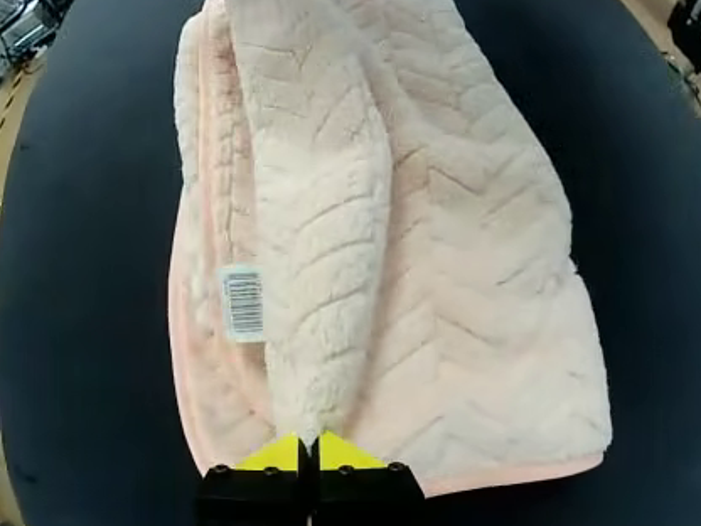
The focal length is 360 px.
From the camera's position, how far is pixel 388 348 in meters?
0.13

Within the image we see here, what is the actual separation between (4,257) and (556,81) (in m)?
0.45

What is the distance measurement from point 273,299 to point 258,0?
0.14 metres

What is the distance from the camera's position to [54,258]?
18.0 centimetres

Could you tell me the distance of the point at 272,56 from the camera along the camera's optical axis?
137 millimetres

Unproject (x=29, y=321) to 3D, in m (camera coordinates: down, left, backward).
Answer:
(0.035, 0.220, -0.170)

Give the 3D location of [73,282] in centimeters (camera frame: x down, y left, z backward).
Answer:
(0.8, 17.4, -17.6)

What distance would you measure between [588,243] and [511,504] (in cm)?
15.5

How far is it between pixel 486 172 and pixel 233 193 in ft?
0.37

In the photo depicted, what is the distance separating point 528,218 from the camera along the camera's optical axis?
0.15 meters

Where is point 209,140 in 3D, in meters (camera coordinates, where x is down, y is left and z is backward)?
(-0.059, 0.065, -0.153)

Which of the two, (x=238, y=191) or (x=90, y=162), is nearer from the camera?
(x=238, y=191)

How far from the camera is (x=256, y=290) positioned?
13.0cm

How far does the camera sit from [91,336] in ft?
0.55

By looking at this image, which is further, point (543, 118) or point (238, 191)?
point (543, 118)

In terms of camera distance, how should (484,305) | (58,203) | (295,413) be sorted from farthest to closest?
(58,203) → (484,305) → (295,413)

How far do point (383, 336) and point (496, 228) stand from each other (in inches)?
2.69

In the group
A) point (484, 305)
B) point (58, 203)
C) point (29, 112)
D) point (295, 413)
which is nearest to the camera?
point (295, 413)

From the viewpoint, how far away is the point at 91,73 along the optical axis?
0.22 m

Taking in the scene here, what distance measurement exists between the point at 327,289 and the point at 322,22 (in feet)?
0.41

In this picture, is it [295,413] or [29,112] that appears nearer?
[295,413]

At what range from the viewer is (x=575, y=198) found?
18.8cm

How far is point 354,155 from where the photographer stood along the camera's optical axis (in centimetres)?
13.1
